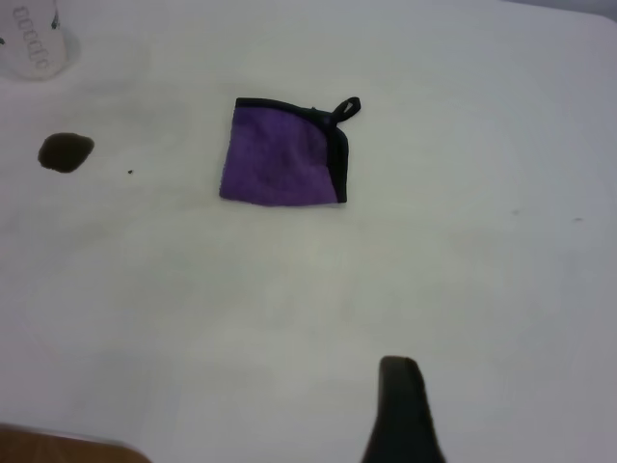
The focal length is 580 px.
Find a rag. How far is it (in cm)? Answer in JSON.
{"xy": [285, 154], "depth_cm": 57.2}
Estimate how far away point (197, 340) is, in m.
0.487
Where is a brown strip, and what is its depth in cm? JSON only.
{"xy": [58, 449], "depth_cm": 43.9}
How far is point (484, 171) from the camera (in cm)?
59.2
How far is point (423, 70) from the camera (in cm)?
66.1
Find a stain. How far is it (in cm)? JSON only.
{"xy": [65, 152], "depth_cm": 58.0}
